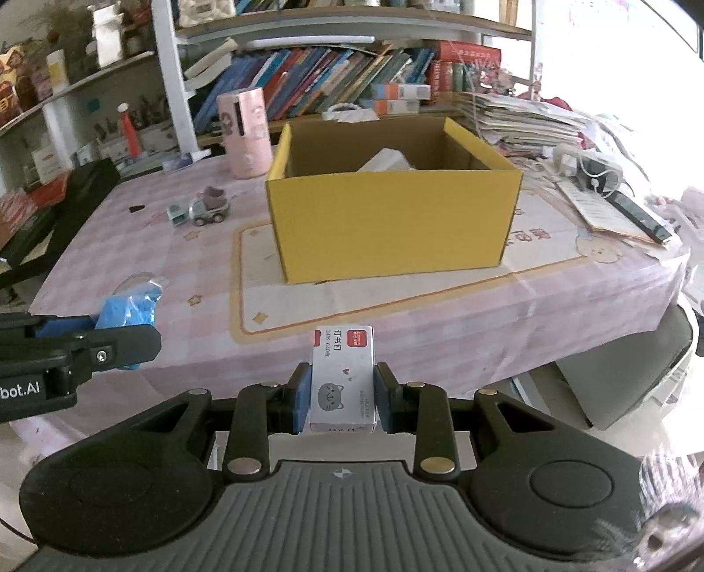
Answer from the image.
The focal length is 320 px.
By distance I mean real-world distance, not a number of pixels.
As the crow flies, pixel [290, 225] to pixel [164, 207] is 360 millimeters.
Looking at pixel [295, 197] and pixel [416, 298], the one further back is pixel [416, 298].
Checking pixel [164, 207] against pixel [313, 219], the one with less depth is pixel [313, 219].
